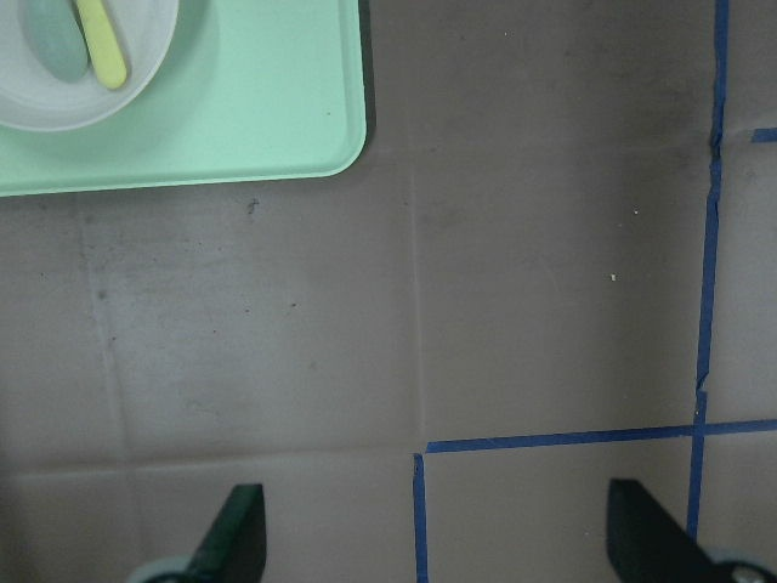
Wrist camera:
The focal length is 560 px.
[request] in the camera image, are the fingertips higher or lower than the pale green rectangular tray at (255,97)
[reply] In the camera image, the fingertips appear lower than the pale green rectangular tray at (255,97).
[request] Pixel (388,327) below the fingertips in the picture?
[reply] No.
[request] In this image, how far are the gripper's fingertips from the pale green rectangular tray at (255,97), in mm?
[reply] The gap is 340 mm.
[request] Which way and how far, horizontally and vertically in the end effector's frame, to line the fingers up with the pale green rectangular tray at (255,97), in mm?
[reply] Move the gripper 112 mm left and 176 mm up.
